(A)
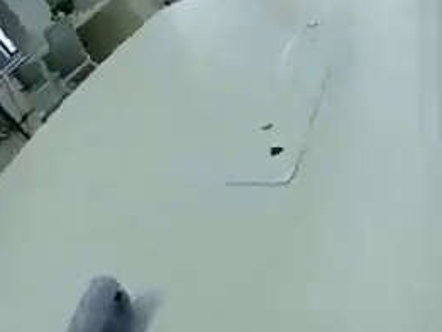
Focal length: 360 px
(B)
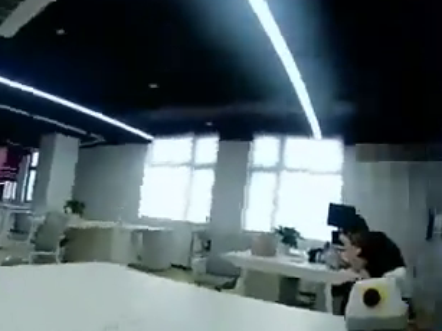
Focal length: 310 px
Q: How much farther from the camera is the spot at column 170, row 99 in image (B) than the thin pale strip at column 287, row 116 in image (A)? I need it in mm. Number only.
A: 4225
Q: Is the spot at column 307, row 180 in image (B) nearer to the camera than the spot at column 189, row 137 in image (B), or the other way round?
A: spot at column 307, row 180 in image (B)
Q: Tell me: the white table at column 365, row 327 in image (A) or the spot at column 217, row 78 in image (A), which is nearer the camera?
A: white table at column 365, row 327 in image (A)
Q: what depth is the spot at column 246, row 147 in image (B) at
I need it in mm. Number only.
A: 5640
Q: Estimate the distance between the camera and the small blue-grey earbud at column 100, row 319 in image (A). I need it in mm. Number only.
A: 189
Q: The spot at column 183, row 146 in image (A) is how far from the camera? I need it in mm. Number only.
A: 351
